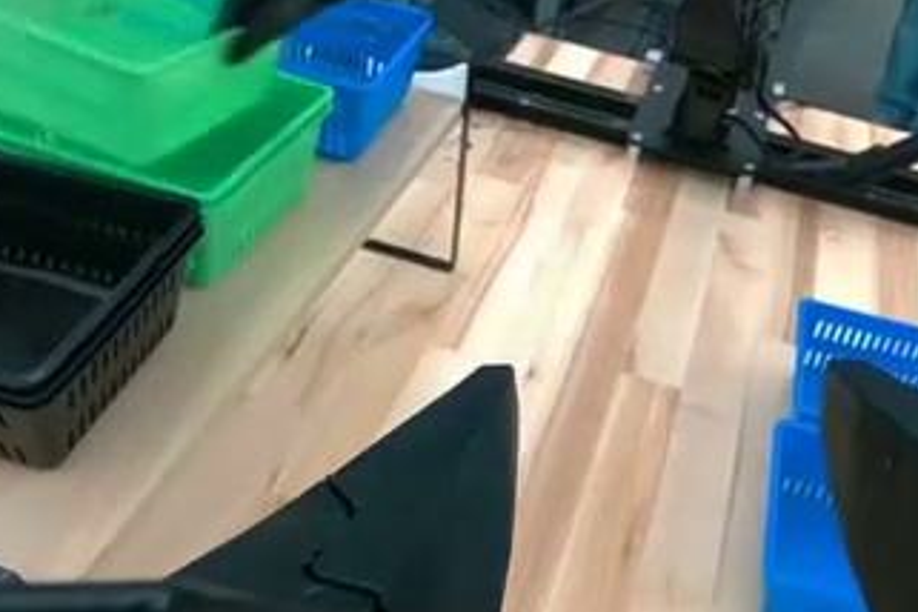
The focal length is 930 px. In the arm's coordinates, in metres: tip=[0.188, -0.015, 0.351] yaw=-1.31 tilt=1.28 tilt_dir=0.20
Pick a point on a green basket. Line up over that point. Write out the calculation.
Green basket: at (218, 158)
Going straight down, the gripper lands: below the picture
Gap right in the picture ≈ -0.154 m
Gap up in the picture ≈ 0.297 m
Picture right, in the arm's axes = (cos(yaw), sin(yaw)) = (cos(-1.31), sin(-1.31)) = (0.258, -0.966)
Picture up, in the arm's axes = (-sin(yaw), cos(yaw)) = (0.966, 0.258)
Move = gap right × picture right + gap up × picture up = -0.154 × (0.258, -0.966) + 0.297 × (0.966, 0.258) = (0.247, 0.225) m
Target = tip + move = (0.188, -0.015) + (0.247, 0.225) = (0.435, 0.210) m
Length of the move = √(0.247² + 0.225²) = 0.334 m
Lined up to begin with (within 0.02 m)? 0.334 ≥ 0.02, so no
